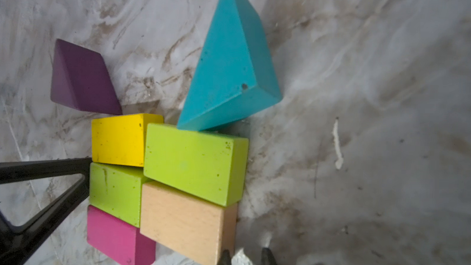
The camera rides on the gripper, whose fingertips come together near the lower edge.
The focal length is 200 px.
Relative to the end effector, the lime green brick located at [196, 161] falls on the left.
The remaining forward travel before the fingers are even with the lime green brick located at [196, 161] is 21 millimetres.
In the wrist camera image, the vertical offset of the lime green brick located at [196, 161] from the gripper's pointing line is 39 millimetres up.
